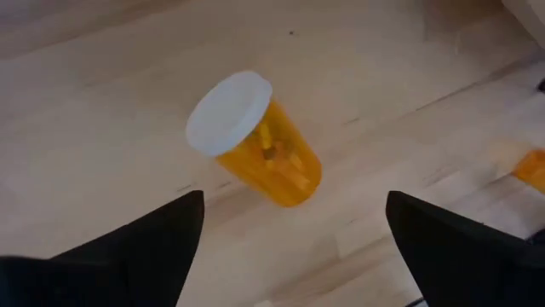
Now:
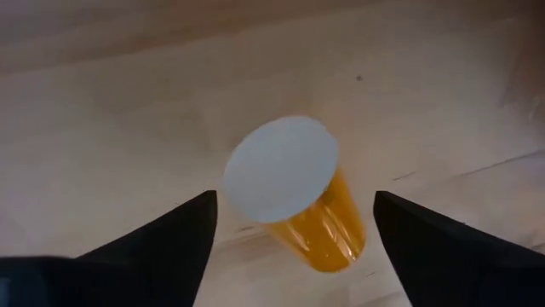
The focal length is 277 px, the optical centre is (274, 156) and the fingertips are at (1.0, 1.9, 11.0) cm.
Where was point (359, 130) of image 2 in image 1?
[302, 81]
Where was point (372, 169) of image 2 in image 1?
[322, 116]
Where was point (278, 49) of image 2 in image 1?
[215, 16]
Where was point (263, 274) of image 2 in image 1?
[252, 228]
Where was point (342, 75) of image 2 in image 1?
[275, 32]
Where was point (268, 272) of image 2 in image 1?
[256, 225]
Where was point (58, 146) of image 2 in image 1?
[51, 121]
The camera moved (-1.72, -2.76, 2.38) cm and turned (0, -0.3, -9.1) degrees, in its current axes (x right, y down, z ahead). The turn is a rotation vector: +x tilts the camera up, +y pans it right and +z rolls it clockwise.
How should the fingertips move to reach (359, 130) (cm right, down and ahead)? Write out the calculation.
Match in image 1: (302, 81)
Lens distortion: small
Without the rotation = (302, 81) rotated by (0, 0.3, 9.1) degrees = (315, 86)
Parallax in x = 315 − 359 = -44 px
Pixels from centre = 315 − 274 = 41 px
Depth = (focal length × move right − pixels from centre × move ahead) ÷ parallax = (277 × (-1.72) − 41 × 2.38) ÷ (-44) = (-476.44 − 97.58) ÷ (-44) = -574.02 ÷ (-44) = 13.0 cm
Right of the camera = (x − centre x) × depth ÷ focal length = (359 − 274) × 13.0 ÷ 277 = 4.0 cm
Down from the camera = (y − centre y) × depth ÷ focal length = (130 − 156) × 13.0 ÷ 277 = -1.2 cm
From the fingertips = (right, down, depth) − fingertips = (4.0, -1.2, 13.0) − (1.0, 1.9, 11.0) = (3.0, -3.1, 2.0) cm
Between the fingers? no
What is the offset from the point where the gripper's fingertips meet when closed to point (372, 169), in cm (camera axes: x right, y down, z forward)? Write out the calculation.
Match in image 1: (322, 116)
Lens distortion: small
Without the rotation = (322, 116) rotated by (0, 0.3, 9.1) degrees = (329, 124)
Parallax in y = 124 − 169 = -45 px
Pixels from centre = 124 − 156 = -32 px
Depth = (focal length × move down − pixels from centre × move ahead) ÷ parallax = (277 × (-2.76) − (-32) × 2.38) ÷ (-45) = (-764.52 − (-76.16)) ÷ (-45) = -688.36 ÷ (-45) = 15.3 cm
Right of the camera = (x − centre x) × depth ÷ focal length = (372 − 274) × 15.3 ÷ 277 = 5.4 cm
Down from the camera = (y − centre y) × depth ÷ focal length = (169 − 156) × 15.3 ÷ 277 = 0.7 cm
From the fingertips = (right, down, depth) − fingertips = (5.4, 0.7, 15.3) − (1.0, 1.9, 11.0) = (4.4, -1.2, 4.3) cm
Between the fingers? no
